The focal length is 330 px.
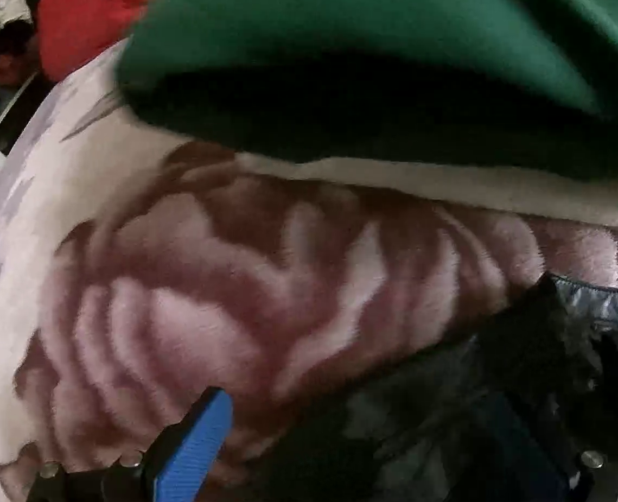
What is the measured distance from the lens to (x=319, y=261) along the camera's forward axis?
0.637 ft

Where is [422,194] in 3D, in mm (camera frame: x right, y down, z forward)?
(68, -36, 195)

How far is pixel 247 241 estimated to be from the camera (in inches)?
8.12

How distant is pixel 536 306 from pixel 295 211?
0.160 m

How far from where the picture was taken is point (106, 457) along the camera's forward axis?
16.2 centimetres

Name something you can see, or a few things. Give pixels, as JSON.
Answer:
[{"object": "floral blanket", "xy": [248, 305]}, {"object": "black jacket", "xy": [465, 440]}]

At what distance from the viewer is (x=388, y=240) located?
19.3cm

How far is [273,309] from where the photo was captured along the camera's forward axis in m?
0.186

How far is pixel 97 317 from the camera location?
20.6 centimetres

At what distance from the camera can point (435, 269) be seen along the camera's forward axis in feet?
0.599

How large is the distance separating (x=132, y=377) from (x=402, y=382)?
6.46 inches

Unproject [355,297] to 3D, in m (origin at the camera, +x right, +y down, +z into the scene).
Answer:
(0.026, 0.026, 0.184)

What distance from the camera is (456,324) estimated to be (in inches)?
6.74

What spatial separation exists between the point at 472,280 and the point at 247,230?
140 mm

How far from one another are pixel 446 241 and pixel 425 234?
0.044 ft
